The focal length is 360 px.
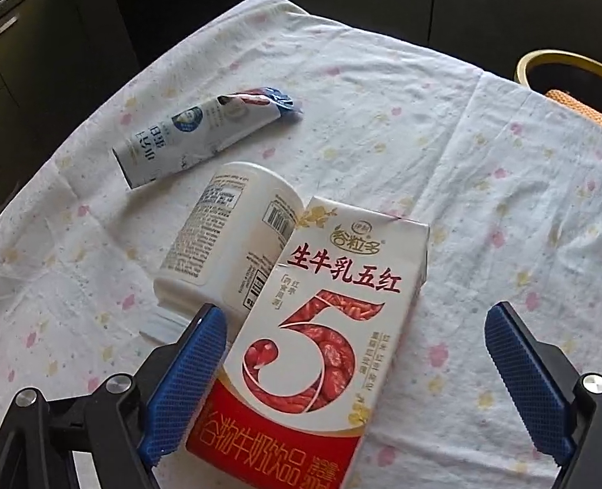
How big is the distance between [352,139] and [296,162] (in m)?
0.039

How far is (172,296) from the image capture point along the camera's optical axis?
126 mm

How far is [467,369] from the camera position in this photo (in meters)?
0.139

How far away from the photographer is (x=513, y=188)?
7.25 inches

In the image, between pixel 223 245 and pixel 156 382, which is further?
pixel 223 245

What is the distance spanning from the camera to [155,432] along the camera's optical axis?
0.069 m

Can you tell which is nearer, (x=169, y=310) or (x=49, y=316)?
(x=169, y=310)

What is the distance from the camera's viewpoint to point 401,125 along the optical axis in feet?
0.722

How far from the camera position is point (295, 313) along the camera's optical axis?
12.3cm

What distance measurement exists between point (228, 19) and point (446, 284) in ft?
0.966

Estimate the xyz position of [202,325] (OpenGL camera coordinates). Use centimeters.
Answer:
(-3.0, -2.4, -10.4)

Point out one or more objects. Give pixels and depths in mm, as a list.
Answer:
- white bottle [225,239]: 135 mm
- crushed blue-and-white carton [202,133]: 210 mm
- flowered tablecloth [531,239]: 166 mm
- red-and-white drink carton [319,357]: 113 mm

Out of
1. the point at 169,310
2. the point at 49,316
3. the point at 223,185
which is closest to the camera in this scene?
the point at 169,310

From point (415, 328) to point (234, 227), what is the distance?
3.50 inches

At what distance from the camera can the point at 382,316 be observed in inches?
4.56

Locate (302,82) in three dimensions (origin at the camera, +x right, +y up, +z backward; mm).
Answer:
(-1, 122, -256)

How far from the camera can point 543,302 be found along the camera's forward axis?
148mm

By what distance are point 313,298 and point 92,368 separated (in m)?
0.127
